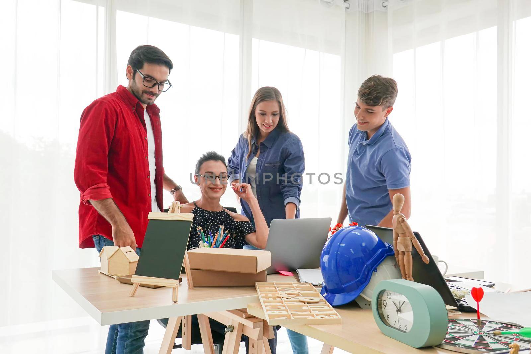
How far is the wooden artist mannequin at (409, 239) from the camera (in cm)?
105.2
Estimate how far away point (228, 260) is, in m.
1.296
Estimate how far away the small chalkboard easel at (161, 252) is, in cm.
119.2
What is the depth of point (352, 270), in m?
1.124
